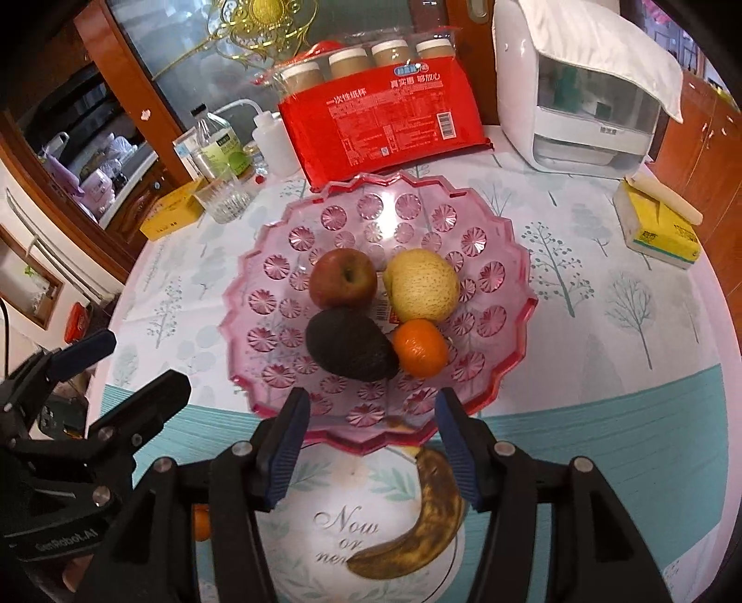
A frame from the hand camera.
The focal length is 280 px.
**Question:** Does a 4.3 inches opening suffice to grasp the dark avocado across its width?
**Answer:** yes

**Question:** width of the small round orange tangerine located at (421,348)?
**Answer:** 1.4 inches

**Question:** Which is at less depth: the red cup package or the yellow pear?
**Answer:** That would be the yellow pear.

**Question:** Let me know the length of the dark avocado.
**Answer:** Somewhere around 3.0 inches.

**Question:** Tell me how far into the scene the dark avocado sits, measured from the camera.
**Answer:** That's 8.6 inches.

